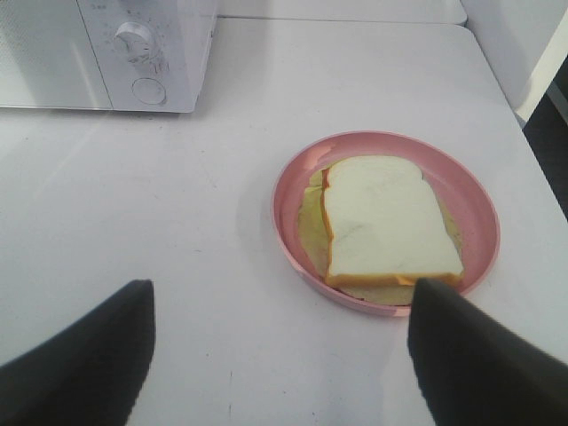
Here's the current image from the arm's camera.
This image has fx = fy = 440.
<question>Is the sandwich at (x=386, y=226) less than 0.16 m from the gripper's fingertips?</question>
<answer>No</answer>
<question>If the hand keeps moving straight where it points, how far until the fingertips are level with the plate at (x=288, y=190)? I need it in meters. Roughly is fine.</question>
<answer>0.32</answer>
<question>Would lining up on the plate at (x=288, y=190) mean heading right?</question>
<answer>Yes</answer>
